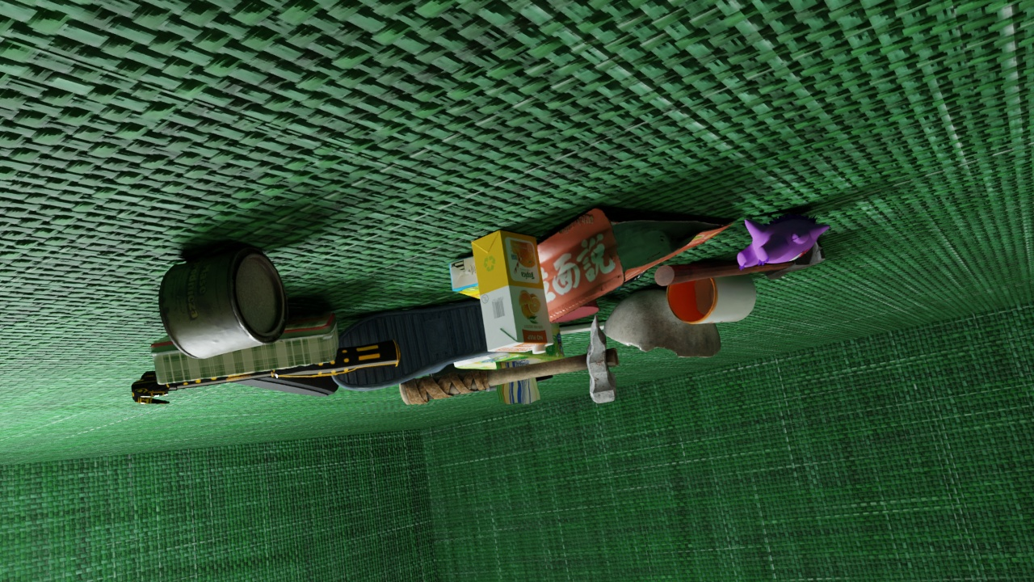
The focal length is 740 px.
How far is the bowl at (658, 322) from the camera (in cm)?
113.5
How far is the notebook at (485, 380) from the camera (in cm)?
132.9
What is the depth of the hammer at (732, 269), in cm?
97.3
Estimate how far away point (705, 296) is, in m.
1.01
